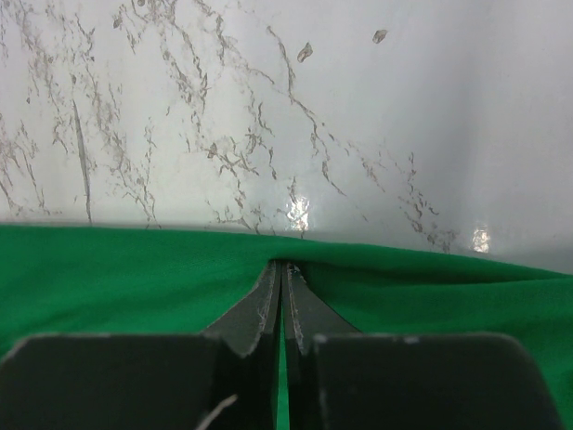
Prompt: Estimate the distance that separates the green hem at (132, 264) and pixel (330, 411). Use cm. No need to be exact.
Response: ~17 cm

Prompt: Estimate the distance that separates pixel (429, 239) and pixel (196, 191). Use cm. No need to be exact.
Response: ~10 cm

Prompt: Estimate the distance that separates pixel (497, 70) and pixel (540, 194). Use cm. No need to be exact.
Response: ~4 cm

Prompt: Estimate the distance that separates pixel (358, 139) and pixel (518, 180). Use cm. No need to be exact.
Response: ~5 cm

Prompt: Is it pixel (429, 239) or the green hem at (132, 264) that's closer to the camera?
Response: Pixel (429, 239) is closest.

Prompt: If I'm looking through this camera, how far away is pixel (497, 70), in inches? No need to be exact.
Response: 4 in.

